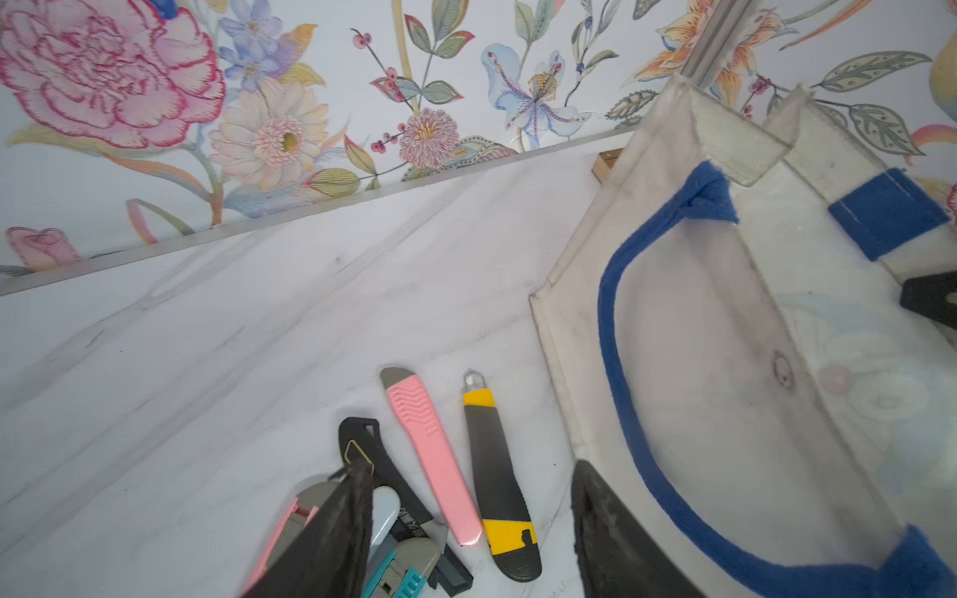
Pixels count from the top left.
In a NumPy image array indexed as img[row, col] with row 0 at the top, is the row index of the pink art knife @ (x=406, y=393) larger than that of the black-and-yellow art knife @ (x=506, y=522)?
no
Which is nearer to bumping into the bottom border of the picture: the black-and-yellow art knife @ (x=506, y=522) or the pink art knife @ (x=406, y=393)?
the black-and-yellow art knife
